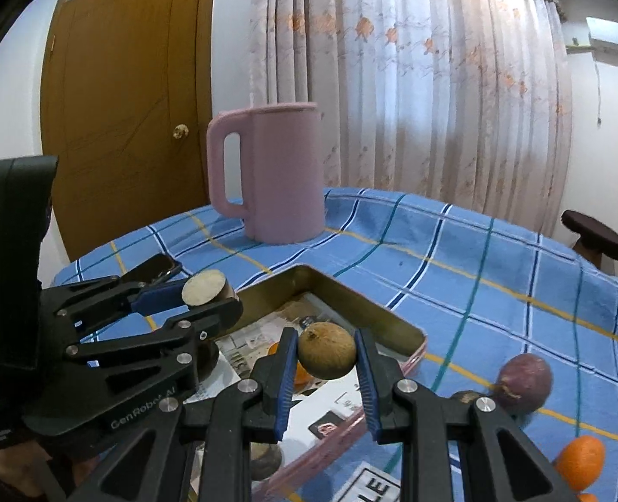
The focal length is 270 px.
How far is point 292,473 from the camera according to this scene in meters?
0.095

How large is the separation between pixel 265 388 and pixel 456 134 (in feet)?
4.631

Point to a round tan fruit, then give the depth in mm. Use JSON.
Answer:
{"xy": [327, 350], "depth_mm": 100}

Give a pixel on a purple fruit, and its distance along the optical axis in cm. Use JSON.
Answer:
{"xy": [525, 384], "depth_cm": 12.0}

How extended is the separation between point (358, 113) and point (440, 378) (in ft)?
3.309

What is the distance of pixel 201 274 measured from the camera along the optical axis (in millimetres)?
170

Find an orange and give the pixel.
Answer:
(579, 461)

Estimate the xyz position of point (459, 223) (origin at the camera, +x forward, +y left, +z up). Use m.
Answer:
(0.338, -0.218, 0.043)

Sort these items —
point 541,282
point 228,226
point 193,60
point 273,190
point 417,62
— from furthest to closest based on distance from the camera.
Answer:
point 417,62, point 193,60, point 228,226, point 273,190, point 541,282

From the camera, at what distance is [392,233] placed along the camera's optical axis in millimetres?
390

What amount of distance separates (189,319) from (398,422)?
0.114 metres

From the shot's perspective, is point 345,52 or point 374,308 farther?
point 345,52

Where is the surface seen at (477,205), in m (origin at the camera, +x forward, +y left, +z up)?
(1.243, -0.931, 0.267)

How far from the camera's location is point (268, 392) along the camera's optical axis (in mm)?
71

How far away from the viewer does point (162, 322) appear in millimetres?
249

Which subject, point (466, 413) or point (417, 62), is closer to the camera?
point (466, 413)

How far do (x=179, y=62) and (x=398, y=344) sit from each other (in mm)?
1149

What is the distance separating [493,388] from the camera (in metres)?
0.157

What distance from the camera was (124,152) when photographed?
2.573ft

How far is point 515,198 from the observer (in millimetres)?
1352
